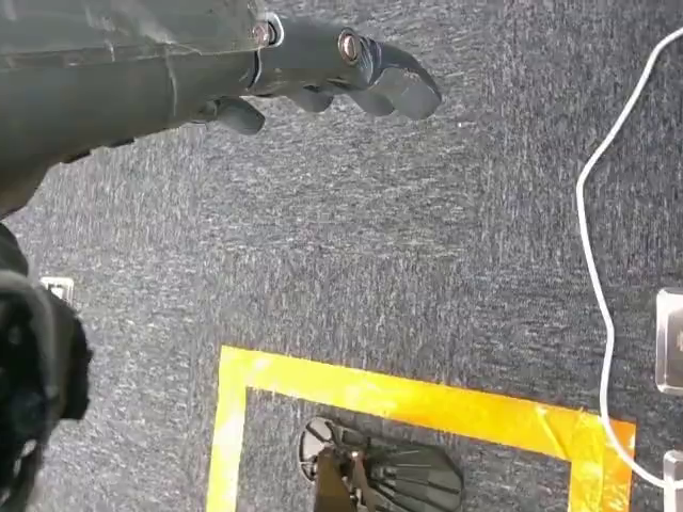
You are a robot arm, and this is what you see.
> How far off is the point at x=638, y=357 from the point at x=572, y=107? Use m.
0.303 meters
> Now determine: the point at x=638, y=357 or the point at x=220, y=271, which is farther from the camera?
the point at x=220, y=271
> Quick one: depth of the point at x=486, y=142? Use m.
0.601 meters
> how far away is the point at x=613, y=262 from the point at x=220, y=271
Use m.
0.577 meters
